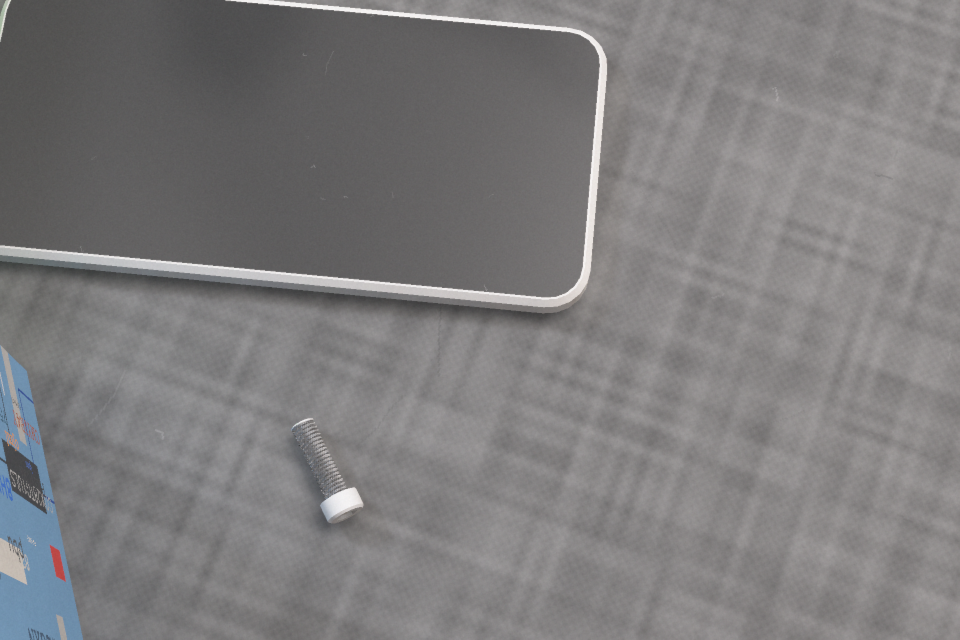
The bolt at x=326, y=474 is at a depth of 37.8 cm.
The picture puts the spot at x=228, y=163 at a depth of 39.9 cm.
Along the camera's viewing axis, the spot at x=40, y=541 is 35.5 cm out.
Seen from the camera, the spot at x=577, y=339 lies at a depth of 39.5 cm.
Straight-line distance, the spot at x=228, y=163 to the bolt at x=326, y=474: 8.2 cm.
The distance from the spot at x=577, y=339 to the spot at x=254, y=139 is 9.5 cm.
